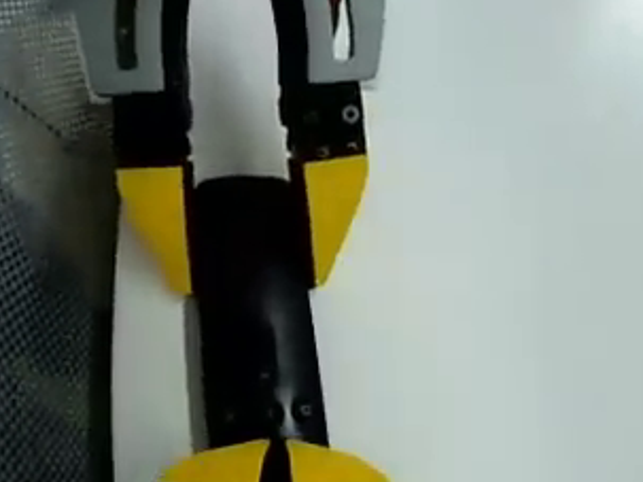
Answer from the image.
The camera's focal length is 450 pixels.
Pixel 266,20 lies at a distance from the remote near 257,317 of about 169 millimeters.
For the remote near 257,317 versus pixel 582,43, the deeper object is pixel 582,43.
From the lens, pixel 376,209 is about 185 millimeters away.
The camera's distance to pixel 317,264 is greater than its distance to pixel 251,470 by 61 millimeters.
In the real scene, pixel 582,43 and pixel 376,209 are separated by 248 millimeters, point to point.
From pixel 175,56 to pixel 476,277 it is 141 millimeters.
